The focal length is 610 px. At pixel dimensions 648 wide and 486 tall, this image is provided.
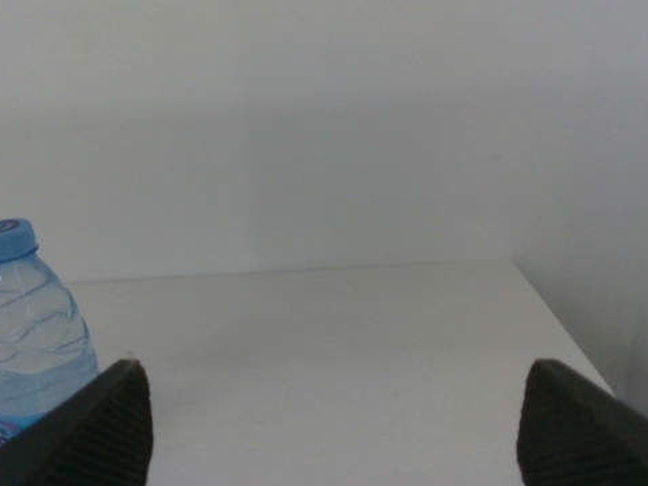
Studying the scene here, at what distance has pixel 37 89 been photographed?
57.3 cm

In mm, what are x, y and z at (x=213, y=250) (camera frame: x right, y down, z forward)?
(-117, 8, 644)

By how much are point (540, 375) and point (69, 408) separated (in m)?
0.080

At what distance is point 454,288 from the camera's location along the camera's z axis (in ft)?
1.986

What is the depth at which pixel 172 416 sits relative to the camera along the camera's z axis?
0.427m

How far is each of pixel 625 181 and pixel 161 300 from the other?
0.485 metres

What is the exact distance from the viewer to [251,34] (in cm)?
56.4

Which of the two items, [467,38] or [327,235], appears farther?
[327,235]

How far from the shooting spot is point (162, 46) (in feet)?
1.852

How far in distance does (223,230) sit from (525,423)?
1.771ft

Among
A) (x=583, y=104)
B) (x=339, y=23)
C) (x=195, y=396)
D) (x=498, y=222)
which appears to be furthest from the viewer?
(x=498, y=222)

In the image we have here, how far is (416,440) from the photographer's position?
396 mm

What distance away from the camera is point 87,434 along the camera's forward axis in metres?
0.087

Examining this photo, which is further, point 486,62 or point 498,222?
point 498,222

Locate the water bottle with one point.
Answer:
(27, 338)

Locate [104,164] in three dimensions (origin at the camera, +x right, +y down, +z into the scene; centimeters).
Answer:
(-22.0, -7.9, 60.4)

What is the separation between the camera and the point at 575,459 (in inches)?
3.92

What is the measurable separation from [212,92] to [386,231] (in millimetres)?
227
